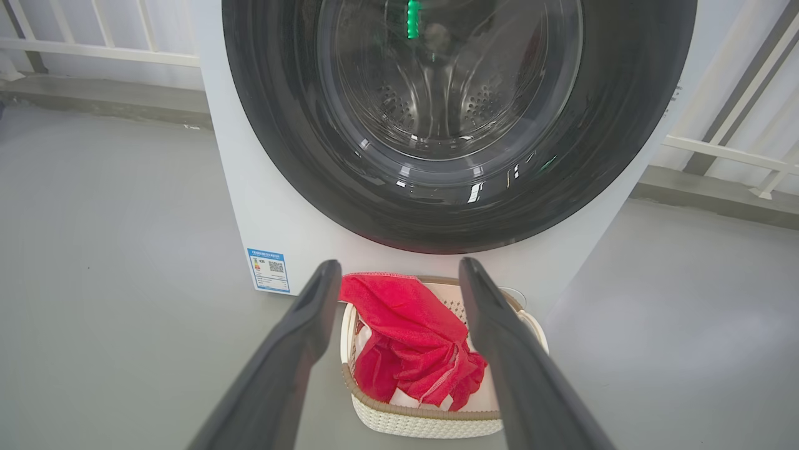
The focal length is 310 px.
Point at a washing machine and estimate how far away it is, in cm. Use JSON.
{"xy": [442, 127], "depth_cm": 43.9}
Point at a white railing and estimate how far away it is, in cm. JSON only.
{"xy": [145, 55], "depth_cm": 110.2}
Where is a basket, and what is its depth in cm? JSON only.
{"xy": [392, 419], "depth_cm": 38.3}
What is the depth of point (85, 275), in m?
0.622
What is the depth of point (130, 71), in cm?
118.4
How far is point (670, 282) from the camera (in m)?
0.838
